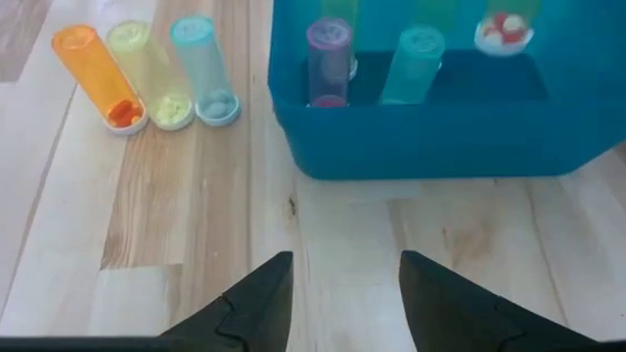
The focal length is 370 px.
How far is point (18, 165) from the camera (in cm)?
22.0
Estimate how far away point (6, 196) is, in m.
0.210
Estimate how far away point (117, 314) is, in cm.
17.6
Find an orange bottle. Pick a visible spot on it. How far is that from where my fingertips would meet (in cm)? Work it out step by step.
Where the fingertips would meet: pixel (349, 265), depth: about 10.9 cm
Orange bottle: pixel (78, 45), depth: about 18.1 cm
Ahead = object depth - fingertip depth = 18.1 - 10.9 = 7.2 cm
Right of the fingertips: about -12.9 cm
Down from the fingertips: about -9.8 cm
Total distance = sqrt(ahead^2 + right^2 + down^2) = sqrt(7.2^2 + (-12.9)^2 + (-9.8)^2) = 17.7 cm
